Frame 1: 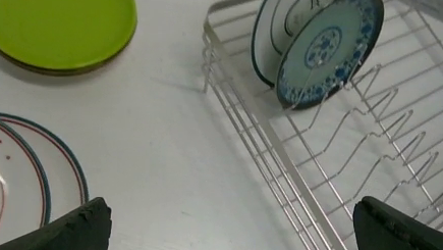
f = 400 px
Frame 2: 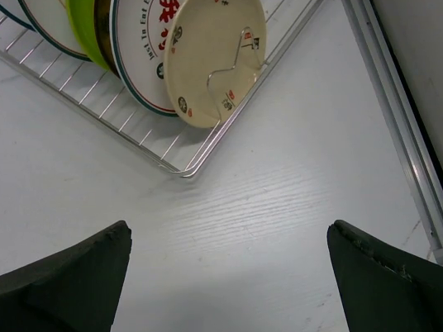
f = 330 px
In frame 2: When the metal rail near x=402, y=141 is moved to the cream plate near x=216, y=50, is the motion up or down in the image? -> up
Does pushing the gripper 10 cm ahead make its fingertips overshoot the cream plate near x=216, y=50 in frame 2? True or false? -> false
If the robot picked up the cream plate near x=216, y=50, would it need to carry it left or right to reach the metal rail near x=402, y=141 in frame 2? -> right
